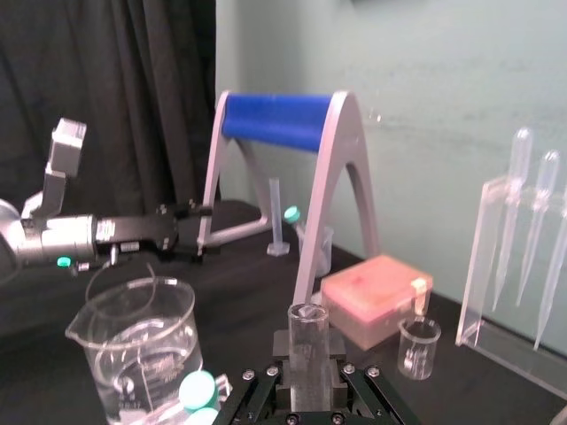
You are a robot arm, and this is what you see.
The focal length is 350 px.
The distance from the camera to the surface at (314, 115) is seventeen inches.
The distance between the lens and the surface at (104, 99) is forty-two inches.
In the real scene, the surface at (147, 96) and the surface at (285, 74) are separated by sixteen inches, point to point.
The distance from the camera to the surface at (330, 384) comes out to six inches.
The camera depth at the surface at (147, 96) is forty inches.
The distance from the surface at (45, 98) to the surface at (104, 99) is seven inches.
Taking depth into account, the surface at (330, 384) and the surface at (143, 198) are forty-two inches apart.
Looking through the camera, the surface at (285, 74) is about forty-two inches away.
